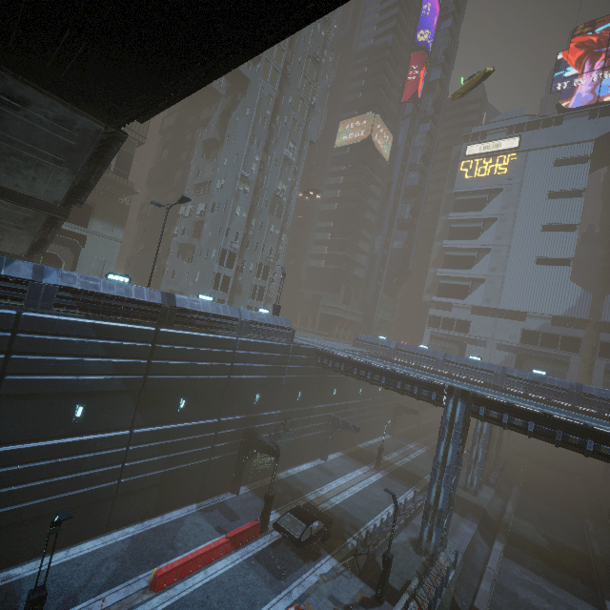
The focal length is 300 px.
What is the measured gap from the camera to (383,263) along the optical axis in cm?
6481

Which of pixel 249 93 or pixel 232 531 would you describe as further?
pixel 249 93

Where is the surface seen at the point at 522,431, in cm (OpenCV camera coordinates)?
(1368, 793, 1916)

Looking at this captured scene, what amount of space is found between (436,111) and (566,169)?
2901 cm

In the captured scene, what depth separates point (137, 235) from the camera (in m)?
52.3

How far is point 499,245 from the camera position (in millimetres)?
57250

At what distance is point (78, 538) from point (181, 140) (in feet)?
163

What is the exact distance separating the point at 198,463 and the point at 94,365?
405 inches

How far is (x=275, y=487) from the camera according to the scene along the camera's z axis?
25.7 m

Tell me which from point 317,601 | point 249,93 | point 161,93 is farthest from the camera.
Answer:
point 249,93

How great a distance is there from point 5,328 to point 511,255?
67.0 m

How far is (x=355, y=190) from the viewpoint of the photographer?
60031mm

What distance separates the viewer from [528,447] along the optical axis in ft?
190

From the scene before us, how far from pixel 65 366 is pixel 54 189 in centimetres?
890

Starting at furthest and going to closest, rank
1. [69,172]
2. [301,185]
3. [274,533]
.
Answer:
[301,185] > [274,533] > [69,172]

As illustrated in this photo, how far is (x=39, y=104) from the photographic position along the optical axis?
39.2 ft

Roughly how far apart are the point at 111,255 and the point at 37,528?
82.5ft

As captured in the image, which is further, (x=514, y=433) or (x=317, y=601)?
(x=514, y=433)

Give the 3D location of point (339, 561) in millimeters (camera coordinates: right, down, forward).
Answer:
(2178, 16081, 19094)

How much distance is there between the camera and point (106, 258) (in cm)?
3225

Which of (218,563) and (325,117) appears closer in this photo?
(218,563)

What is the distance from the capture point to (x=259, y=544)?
19.0 meters

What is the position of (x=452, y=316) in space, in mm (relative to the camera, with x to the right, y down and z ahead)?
(29014, 2347, 60094)
